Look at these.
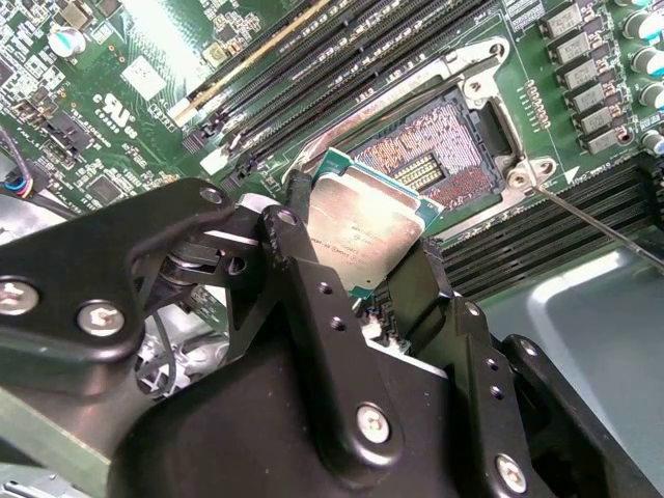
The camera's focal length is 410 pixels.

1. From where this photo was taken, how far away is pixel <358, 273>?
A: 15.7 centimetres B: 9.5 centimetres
A
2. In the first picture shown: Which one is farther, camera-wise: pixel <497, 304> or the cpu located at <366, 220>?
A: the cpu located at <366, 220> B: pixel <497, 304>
B
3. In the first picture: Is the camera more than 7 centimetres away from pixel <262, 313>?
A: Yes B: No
A
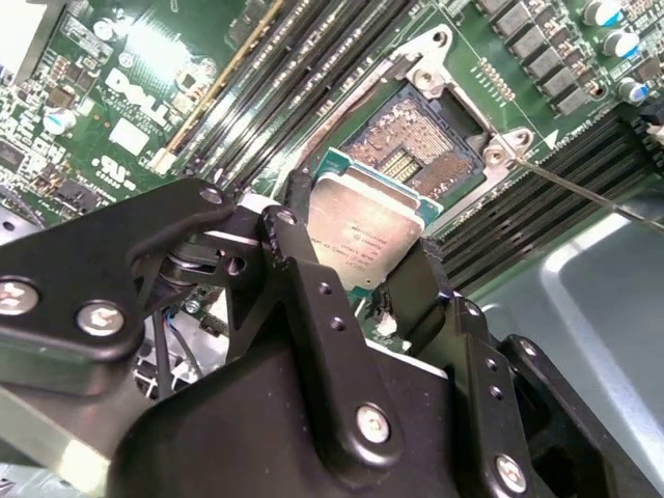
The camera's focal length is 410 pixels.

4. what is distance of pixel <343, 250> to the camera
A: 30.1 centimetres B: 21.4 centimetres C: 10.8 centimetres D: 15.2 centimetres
D
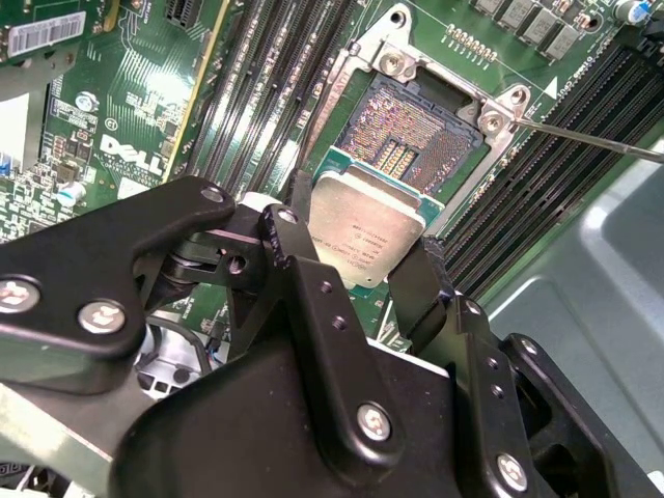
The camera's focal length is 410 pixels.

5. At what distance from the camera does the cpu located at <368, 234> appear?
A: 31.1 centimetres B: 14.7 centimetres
B
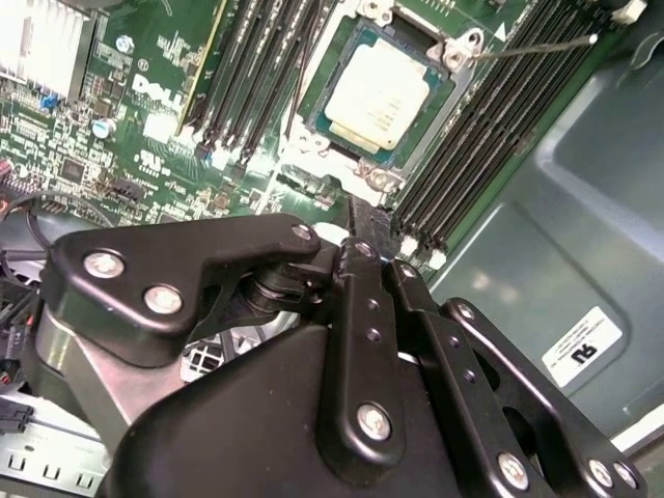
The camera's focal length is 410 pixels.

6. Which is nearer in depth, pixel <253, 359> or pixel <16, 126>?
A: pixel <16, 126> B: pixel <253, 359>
B
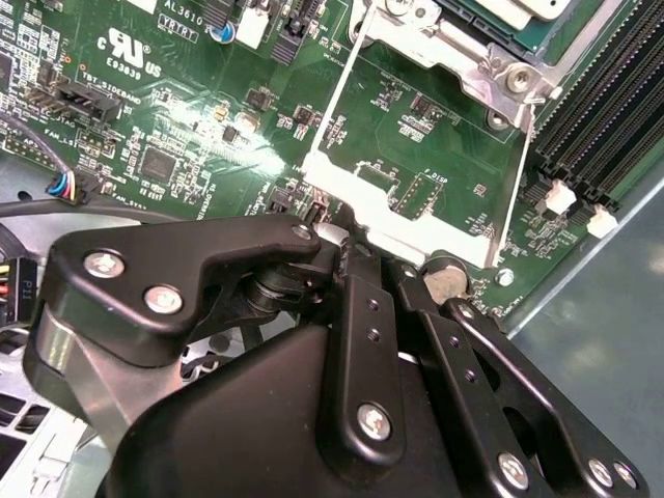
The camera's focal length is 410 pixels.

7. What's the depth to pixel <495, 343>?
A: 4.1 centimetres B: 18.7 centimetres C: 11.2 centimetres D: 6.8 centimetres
C
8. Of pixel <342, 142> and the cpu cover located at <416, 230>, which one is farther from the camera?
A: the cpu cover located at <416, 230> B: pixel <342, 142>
B
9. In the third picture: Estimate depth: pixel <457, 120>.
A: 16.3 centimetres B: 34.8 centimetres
A
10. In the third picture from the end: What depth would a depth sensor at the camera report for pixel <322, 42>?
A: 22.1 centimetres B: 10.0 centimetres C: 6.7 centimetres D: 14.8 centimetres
D
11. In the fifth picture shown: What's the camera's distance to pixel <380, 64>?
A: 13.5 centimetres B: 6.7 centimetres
A
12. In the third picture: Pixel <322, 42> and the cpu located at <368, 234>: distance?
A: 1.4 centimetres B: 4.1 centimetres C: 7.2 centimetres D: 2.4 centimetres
C
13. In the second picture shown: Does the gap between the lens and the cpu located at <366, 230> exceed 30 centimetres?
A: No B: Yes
A
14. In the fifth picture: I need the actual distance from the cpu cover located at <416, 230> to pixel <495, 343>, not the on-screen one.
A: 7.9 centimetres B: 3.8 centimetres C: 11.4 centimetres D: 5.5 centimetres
B
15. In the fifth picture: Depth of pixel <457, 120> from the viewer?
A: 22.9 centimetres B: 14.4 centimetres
B
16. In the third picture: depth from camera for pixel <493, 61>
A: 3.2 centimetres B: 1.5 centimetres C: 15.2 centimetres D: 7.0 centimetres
C
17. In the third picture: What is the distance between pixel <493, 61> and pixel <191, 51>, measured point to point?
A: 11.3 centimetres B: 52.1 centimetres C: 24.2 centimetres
A
